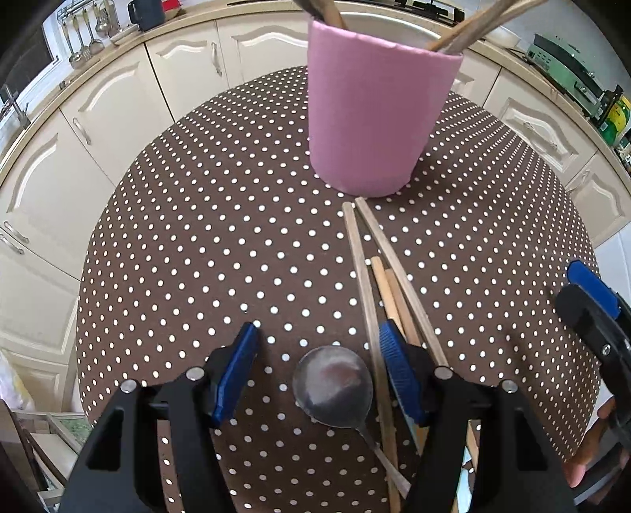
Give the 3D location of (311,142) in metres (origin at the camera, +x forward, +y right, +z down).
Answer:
(0.152, -0.004, -0.083)

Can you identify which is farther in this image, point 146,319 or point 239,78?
point 239,78

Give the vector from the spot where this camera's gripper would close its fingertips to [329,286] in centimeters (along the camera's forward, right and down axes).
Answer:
(0.6, 0.7, -2.2)

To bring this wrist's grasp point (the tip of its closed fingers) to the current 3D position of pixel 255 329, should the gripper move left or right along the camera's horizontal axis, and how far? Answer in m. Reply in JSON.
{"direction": "left", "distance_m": 0.031}

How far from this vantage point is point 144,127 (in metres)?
0.739

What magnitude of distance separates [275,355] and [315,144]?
0.131 meters

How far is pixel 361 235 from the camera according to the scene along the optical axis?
5.90 inches

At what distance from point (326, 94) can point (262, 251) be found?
0.318 ft

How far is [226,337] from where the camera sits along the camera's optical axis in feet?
0.407

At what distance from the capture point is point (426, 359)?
8.4 cm

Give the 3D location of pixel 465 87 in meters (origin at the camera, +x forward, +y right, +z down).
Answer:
(0.406, 0.378, -0.450)

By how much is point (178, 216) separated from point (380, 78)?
15.5cm

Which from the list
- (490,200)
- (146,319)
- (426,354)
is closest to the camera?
(426,354)

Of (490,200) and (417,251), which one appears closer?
(417,251)

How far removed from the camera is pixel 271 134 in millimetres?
187

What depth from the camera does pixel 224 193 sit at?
161 mm

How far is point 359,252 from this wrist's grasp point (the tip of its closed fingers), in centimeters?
5.1

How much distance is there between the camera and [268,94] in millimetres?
219

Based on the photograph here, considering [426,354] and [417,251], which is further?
[417,251]

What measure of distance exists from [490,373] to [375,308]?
9.3 cm

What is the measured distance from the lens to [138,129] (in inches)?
27.95

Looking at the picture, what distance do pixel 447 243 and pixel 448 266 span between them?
0.67 inches

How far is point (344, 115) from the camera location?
0.346ft

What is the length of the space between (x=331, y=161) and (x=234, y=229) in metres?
0.076

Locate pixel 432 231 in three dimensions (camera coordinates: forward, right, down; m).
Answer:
(0.153, 0.079, -0.023)

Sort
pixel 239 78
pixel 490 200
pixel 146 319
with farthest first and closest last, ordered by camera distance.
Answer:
1. pixel 239 78
2. pixel 490 200
3. pixel 146 319

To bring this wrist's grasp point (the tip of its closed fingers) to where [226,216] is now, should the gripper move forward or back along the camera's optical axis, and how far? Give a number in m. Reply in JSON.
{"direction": "forward", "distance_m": 0.023}
